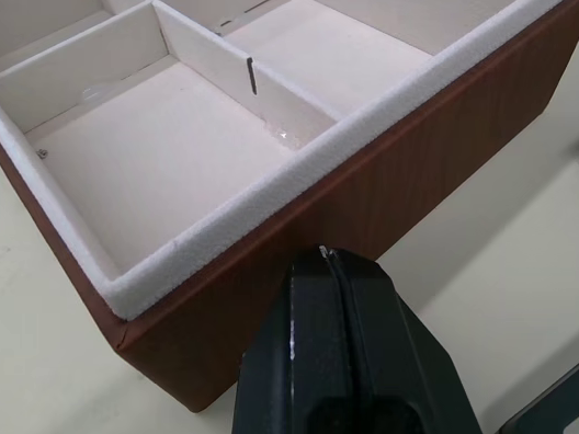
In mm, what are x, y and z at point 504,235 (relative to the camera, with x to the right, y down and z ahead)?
(69, 6, 136)

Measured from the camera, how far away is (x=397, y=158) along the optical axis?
103mm

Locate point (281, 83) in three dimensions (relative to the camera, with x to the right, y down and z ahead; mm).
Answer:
(-3, -45, 146)

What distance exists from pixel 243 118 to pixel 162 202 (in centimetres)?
4.8

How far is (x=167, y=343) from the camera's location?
8.3cm

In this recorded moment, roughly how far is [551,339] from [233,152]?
119mm

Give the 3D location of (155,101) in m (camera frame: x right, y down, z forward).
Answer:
(-0.058, -0.050, 0.186)

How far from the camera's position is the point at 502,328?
11.7 cm

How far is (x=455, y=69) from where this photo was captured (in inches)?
4.08

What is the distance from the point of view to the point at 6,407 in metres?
0.119

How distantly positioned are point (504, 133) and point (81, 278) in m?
0.138

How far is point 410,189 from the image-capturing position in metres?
0.119

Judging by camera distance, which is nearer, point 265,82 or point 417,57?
point 265,82

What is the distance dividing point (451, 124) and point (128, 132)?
126 millimetres

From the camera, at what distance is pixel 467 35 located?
0.104 m

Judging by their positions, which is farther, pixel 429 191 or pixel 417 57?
pixel 417 57

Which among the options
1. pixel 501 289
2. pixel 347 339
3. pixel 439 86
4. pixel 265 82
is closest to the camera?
pixel 347 339

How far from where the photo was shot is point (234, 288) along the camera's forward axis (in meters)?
0.087

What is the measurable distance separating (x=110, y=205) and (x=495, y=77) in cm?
13.1

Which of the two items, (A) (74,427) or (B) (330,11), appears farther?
(B) (330,11)

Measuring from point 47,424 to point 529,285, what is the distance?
0.142 m

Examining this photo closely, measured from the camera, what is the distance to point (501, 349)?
11.4 centimetres

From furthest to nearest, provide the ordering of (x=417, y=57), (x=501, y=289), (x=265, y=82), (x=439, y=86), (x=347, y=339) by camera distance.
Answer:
(x=417, y=57) > (x=265, y=82) > (x=501, y=289) > (x=439, y=86) > (x=347, y=339)
